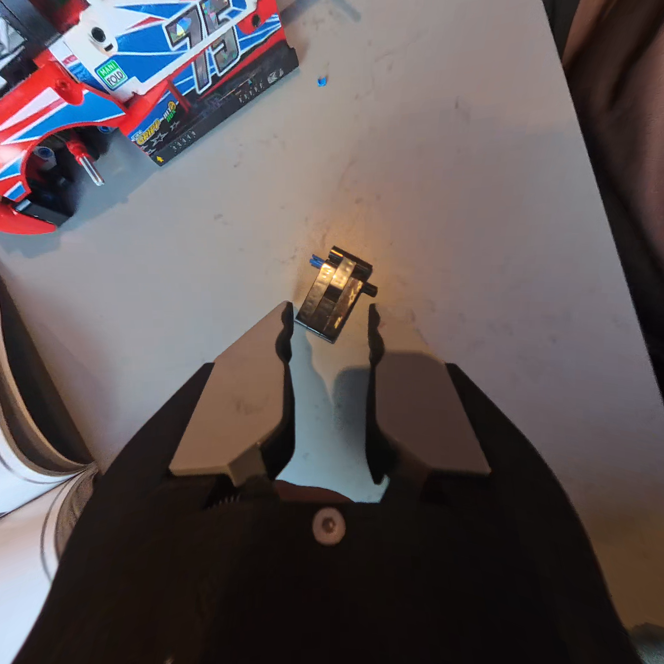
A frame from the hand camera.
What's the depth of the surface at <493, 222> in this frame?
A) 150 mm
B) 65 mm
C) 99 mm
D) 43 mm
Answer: A) 150 mm
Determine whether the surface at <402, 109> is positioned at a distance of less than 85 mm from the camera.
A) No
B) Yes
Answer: A) No
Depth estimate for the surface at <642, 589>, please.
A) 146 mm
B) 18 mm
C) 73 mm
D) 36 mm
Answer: A) 146 mm
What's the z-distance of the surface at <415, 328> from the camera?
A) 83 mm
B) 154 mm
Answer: B) 154 mm
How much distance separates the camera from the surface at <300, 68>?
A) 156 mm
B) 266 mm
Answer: A) 156 mm
